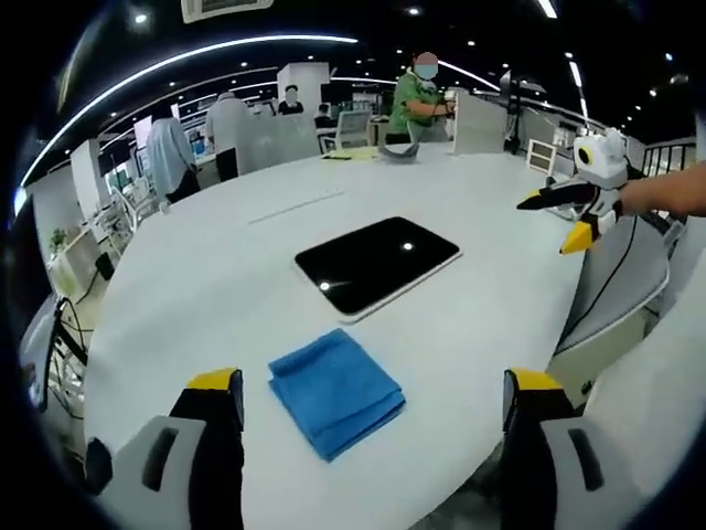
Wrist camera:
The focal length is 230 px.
the folded blue cleaning cloth @ (334, 390) distance from viewpoint (centimeters): 19
the point at (414, 296) distance from viewpoint (centimeters): 30
the point at (524, 343) distance from viewpoint (centimeters): 22
the point at (431, 93) distance from viewpoint (centimeters): 130
